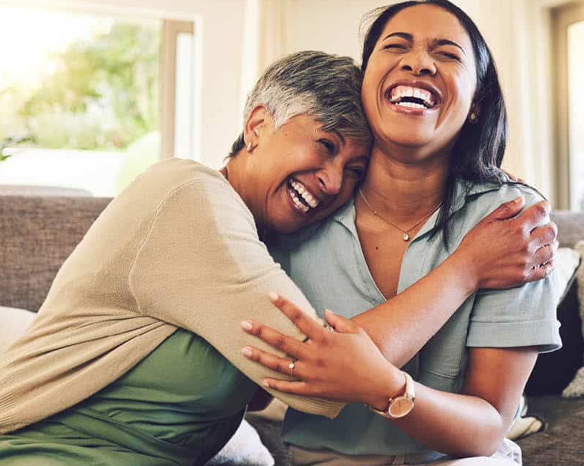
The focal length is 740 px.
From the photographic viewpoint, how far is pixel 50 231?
1.89m

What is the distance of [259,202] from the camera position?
51.4 inches

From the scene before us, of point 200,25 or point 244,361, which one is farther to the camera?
point 200,25

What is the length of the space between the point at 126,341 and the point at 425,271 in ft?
1.71

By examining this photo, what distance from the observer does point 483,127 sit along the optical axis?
135 centimetres

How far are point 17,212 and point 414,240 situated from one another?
1.08m

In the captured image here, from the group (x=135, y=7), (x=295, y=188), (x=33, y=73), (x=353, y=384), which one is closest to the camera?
(x=353, y=384)

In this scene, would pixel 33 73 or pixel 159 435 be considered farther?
pixel 33 73

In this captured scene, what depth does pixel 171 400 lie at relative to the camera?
3.64ft

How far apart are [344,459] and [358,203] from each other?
1.52ft

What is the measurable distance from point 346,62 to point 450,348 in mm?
547

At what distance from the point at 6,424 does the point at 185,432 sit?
264 mm

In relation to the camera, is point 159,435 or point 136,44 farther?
point 136,44

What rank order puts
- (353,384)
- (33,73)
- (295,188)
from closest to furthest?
(353,384)
(295,188)
(33,73)

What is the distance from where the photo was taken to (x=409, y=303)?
112cm

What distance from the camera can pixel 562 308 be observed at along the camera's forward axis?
7.15 feet

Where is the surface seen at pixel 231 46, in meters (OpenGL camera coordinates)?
(-0.56, 1.71, -6.80)

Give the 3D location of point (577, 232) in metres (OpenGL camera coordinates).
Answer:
(0.91, 0.00, -2.35)

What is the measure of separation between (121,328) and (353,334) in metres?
0.34

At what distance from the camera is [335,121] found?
1281 mm

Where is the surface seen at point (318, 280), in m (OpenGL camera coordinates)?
(0.05, -0.09, -1.33)

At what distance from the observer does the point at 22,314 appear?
1.72 metres

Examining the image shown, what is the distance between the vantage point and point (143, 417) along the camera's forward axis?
44.0 inches
